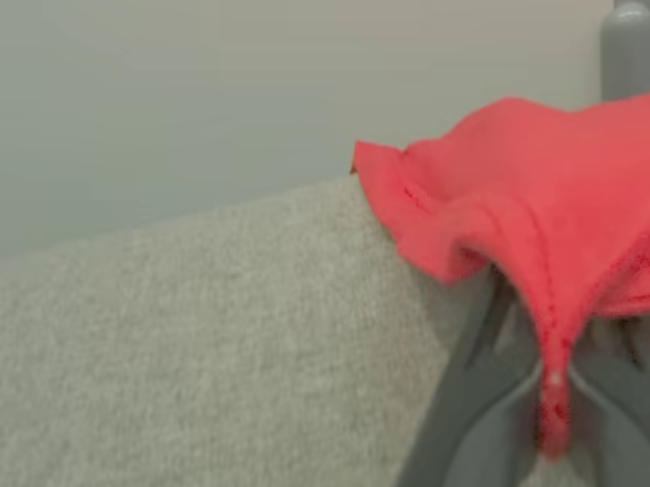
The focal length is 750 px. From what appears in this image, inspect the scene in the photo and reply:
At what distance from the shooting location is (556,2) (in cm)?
46.4

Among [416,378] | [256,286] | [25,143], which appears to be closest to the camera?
[416,378]

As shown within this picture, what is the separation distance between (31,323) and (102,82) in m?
0.317

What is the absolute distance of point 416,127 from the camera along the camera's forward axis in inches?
20.55

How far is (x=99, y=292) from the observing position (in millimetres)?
207

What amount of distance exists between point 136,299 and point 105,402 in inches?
1.31

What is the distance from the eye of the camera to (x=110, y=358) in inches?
7.33

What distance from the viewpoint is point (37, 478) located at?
0.541 ft

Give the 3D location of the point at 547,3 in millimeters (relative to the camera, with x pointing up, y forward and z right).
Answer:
(158, 465, 142)

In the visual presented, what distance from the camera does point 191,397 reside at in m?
0.170

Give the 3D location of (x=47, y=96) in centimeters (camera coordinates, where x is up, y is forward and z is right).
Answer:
(9.0, 50.0, -16.2)

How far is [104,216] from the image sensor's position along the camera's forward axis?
0.556 metres

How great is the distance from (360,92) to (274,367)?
14.14 inches

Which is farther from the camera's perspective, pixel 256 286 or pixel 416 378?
pixel 256 286

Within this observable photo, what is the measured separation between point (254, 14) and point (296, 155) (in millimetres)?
104

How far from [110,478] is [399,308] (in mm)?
66

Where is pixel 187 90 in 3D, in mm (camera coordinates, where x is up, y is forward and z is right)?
(97, 499, -82)

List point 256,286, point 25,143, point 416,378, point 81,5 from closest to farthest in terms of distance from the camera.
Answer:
point 416,378, point 256,286, point 81,5, point 25,143

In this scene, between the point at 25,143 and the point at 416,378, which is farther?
the point at 25,143

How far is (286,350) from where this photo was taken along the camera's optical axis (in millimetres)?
173

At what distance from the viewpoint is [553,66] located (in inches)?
19.43

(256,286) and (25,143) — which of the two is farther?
(25,143)

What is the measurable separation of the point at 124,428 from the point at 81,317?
4.3 cm
